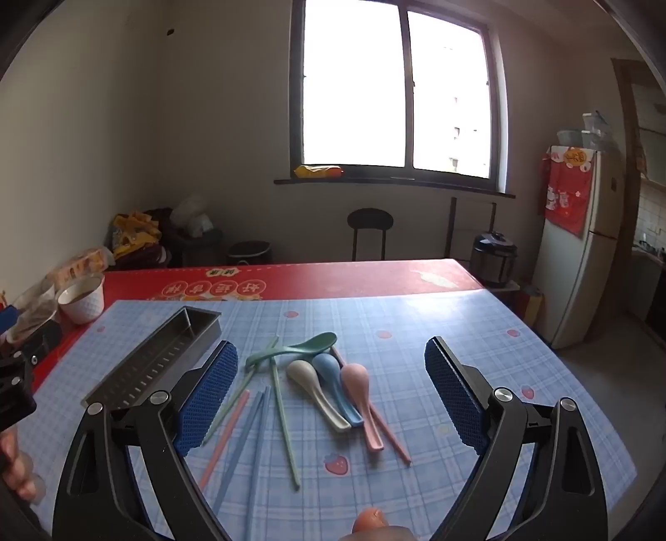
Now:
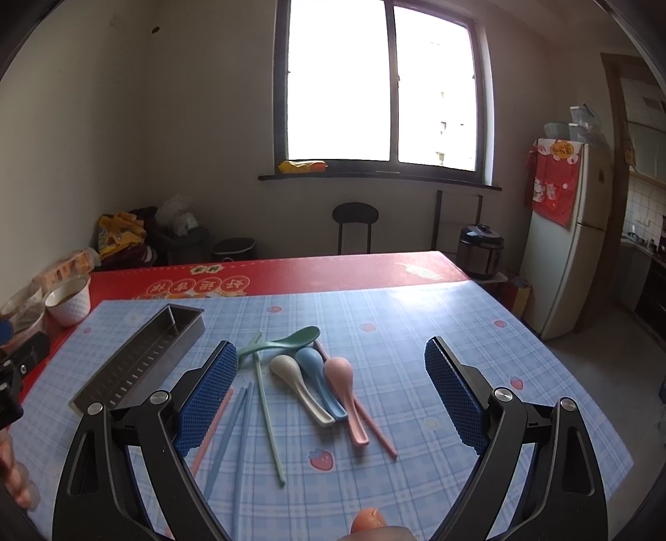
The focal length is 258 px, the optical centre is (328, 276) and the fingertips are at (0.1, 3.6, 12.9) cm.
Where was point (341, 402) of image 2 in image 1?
[357, 408]
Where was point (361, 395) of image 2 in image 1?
[377, 401]
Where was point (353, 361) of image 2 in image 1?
[369, 367]
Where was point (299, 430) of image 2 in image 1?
[315, 434]
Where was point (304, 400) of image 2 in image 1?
[320, 405]
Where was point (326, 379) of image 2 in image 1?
[342, 385]
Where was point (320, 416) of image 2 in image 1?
[336, 422]
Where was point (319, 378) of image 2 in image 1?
[335, 384]
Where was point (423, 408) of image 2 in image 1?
[437, 415]
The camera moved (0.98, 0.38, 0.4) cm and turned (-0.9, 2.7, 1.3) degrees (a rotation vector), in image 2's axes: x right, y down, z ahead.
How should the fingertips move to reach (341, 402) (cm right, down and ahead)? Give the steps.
Match in image 1: (357, 408)
Lens distortion: too large to triangulate
Estimated depth ≈ 28.7 cm
Right of the camera ≈ 1.6 cm
Down from the camera ≈ 15.3 cm
Offset = (right, down, depth) - fingertips = (1.6, 15.3, 28.7) - (0.1, 3.6, 12.9) = (1.5, 11.7, 15.8) cm
Between the fingers? no
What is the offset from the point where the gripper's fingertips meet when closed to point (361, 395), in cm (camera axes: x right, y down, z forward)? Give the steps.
Match in image 1: (377, 401)
Lens distortion: too large to triangulate
Estimated depth ≈ 30.3 cm
Right of the camera ≈ 4.2 cm
Down from the camera ≈ 15.1 cm
Offset = (right, down, depth) - fingertips = (4.2, 15.1, 30.3) - (0.1, 3.6, 12.9) = (4.1, 11.5, 17.4) cm
Between the fingers? no
